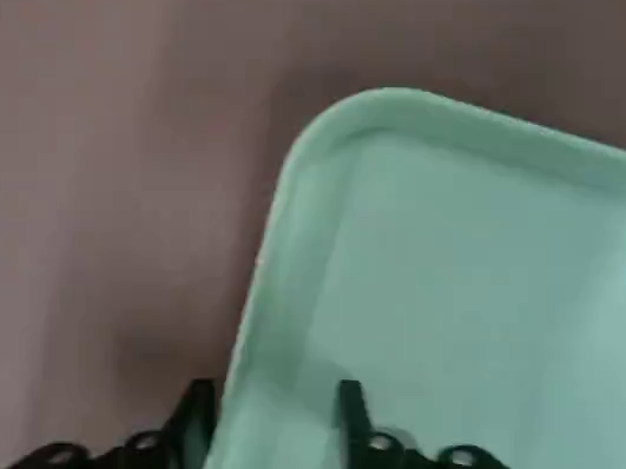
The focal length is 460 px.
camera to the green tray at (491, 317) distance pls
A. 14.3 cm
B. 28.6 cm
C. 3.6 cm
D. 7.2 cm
A
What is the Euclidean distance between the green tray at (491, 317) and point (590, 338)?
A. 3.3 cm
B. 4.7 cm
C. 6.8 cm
A
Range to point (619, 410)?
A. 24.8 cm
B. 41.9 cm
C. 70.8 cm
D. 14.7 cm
D
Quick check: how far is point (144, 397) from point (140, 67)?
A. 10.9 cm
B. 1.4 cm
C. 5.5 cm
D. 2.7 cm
A
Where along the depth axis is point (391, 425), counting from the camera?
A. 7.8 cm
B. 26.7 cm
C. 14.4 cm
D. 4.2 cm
C
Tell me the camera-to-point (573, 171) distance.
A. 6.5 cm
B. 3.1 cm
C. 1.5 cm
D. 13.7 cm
D
